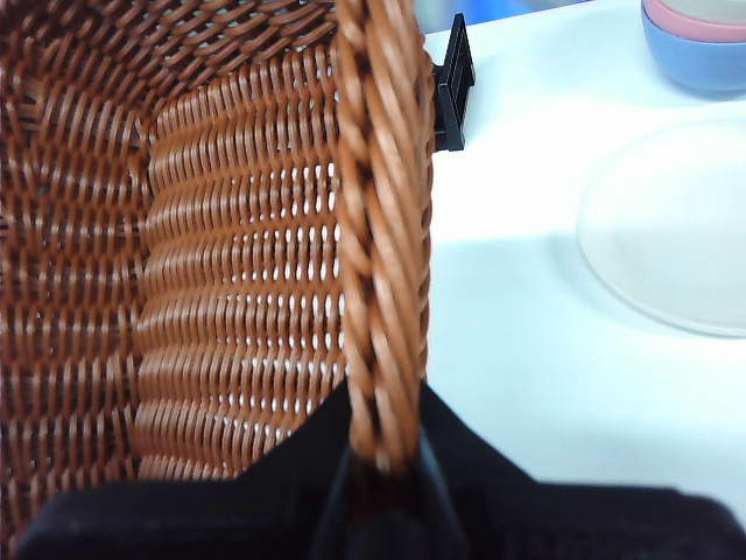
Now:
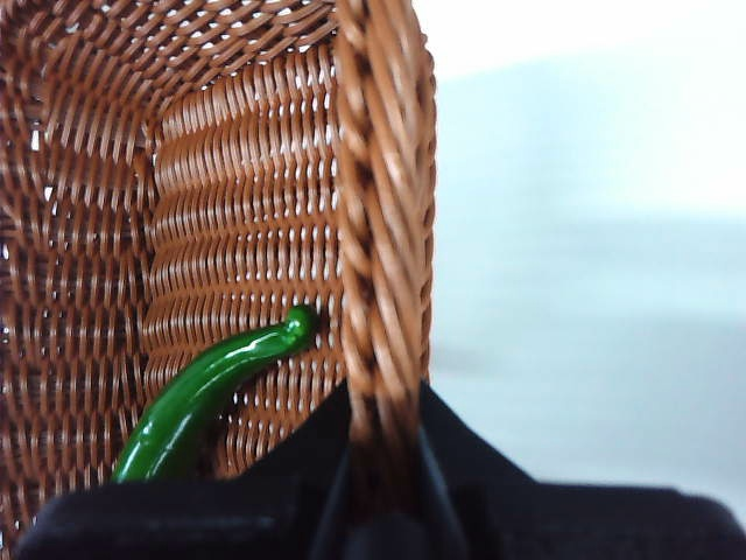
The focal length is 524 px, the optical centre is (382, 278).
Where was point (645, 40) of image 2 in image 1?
[481, 259]
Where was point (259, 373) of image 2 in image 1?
moved
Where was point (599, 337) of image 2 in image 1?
hidden
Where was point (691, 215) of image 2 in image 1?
[509, 364]
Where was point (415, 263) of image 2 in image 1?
moved
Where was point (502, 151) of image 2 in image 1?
hidden
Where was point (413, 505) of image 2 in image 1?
on the gripper
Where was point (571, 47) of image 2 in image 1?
[438, 260]
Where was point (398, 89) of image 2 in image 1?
moved
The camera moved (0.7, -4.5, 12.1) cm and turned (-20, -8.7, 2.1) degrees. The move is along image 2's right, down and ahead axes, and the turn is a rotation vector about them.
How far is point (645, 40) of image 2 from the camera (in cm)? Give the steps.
In image 1: (481, 259)
Lens distortion: small
Without the rotation = (481, 259) rotated by (20, 8.7, -2.1) degrees = (575, 54)
Disparity in x = 575 - 645 = -70 px
Pixels from centre = 575 - 382 = 193 px
Depth = (focal length · move right - pixels from centre · move ahead) / disparity = (524 · 0.7 - 193 · 12.1) / (-70) = (366.8 - 2335.3) / (-70) = -1968.5 / (-70) = 28.1 cm
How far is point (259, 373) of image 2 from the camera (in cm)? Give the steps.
In image 1: it moved, so can't triangulate
Depth by eye ≈ 20.2 cm
